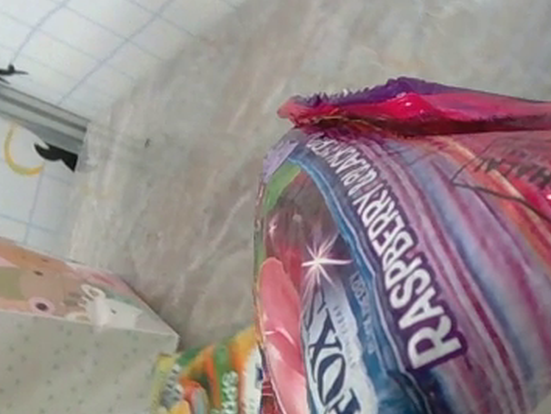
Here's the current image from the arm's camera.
| depth reading for the pink packet near column 463, row 305 | 6.6 cm. |
| the point at column 428, row 293 z distance from camera | 6.7 cm. |
| the point at column 280, row 35 z-depth | 47.7 cm. |
| shallower of the point at column 201, row 35 and the point at column 119, row 131 | The point at column 201, row 35. |
| the point at column 288, row 16 vs the point at column 389, row 410 depth delta | 41.5 cm. |
| the point at column 354, row 326 distance from lens | 7.0 cm. |
| real distance the point at column 201, row 35 to the pink packet near column 463, row 305 | 59.6 cm. |
